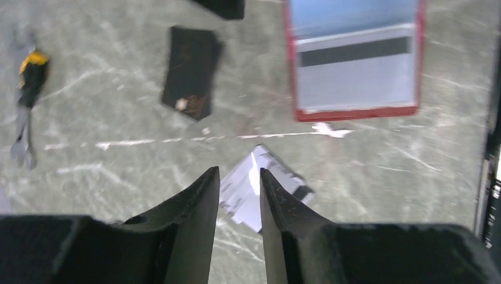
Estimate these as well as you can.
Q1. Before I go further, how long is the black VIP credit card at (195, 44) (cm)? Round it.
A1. Judging from the image, the black VIP credit card at (195, 44) is about 9 cm long.

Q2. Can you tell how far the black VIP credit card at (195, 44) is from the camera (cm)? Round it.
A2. The z-distance from the camera to the black VIP credit card at (195, 44) is 26 cm.

